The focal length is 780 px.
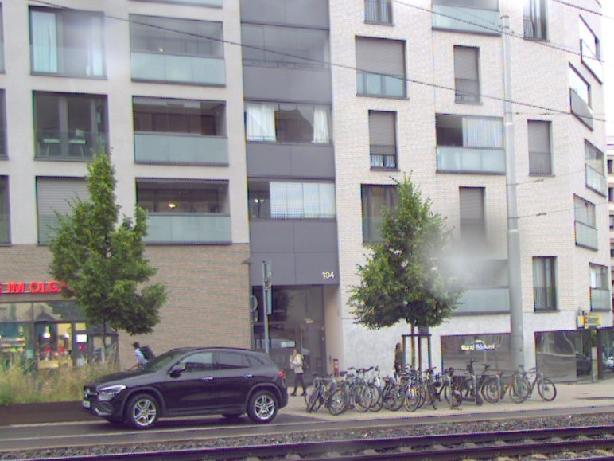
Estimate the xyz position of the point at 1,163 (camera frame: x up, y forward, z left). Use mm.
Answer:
(2132, 27525, 10471)

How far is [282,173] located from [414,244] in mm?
9056

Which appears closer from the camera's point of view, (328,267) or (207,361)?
(207,361)

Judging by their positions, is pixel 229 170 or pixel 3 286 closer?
pixel 3 286

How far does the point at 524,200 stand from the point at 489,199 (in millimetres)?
1782

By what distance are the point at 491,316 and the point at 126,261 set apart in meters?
17.5

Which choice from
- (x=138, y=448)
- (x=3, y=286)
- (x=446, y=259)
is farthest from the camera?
(x=3, y=286)

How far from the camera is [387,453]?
1009cm

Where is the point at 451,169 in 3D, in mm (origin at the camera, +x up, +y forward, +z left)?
(2395, 33199, -6034)

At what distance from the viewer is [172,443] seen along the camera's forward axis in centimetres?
1118

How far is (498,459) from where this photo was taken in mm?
8992

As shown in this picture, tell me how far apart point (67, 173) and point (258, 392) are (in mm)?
14682

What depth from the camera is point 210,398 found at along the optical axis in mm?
16248

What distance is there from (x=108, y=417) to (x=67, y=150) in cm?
1457

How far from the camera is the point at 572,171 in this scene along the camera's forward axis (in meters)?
36.3

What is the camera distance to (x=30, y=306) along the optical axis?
2731 centimetres

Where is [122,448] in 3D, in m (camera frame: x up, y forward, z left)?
(-2.73, 10.02, 2.40)

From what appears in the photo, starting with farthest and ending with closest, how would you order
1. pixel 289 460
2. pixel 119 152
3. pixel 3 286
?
pixel 119 152, pixel 3 286, pixel 289 460

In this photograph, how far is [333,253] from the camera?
31.2 meters

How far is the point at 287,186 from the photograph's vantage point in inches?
1224

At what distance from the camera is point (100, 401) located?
15184 mm

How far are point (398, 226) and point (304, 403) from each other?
22.3 ft

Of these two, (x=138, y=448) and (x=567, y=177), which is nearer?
(x=138, y=448)
